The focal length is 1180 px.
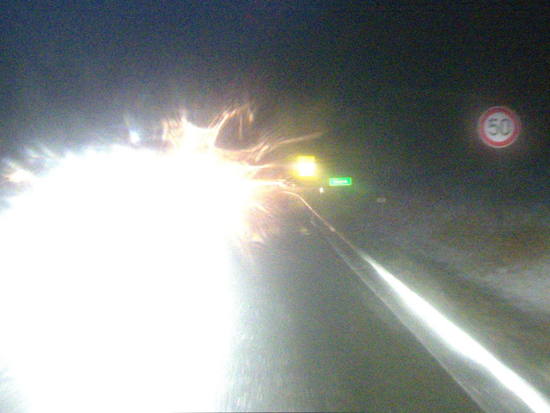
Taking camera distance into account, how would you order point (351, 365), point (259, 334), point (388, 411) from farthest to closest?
point (259, 334), point (351, 365), point (388, 411)

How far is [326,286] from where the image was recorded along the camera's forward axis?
17.0m

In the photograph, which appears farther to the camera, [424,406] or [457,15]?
[457,15]

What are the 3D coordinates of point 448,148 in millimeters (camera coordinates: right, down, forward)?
(2537, -848, 17233)

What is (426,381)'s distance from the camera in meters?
9.07

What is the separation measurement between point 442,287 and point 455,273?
1.47m

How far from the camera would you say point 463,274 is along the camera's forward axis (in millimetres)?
17943

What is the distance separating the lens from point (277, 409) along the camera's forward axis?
793 cm

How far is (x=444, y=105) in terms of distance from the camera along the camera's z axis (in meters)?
17.2

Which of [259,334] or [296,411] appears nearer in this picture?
[296,411]

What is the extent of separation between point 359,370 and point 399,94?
8.20m

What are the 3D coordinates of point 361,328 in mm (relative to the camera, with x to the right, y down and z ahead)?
(891, 1253, 12188)

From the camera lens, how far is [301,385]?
8.89 m

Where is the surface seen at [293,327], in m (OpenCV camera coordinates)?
(0.20, 1.27, 12.50)

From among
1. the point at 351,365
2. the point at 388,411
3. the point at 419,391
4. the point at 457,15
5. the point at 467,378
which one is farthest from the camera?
the point at 457,15

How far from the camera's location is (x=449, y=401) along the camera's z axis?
8324 mm

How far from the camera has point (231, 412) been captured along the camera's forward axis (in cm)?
797

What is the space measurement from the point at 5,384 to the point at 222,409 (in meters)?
1.88

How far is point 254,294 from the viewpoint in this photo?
627 inches

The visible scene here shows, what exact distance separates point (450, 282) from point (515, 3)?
16015 millimetres

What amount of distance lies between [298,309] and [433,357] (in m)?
3.75

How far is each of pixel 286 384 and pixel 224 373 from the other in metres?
0.60

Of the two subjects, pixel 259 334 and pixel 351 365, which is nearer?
pixel 351 365
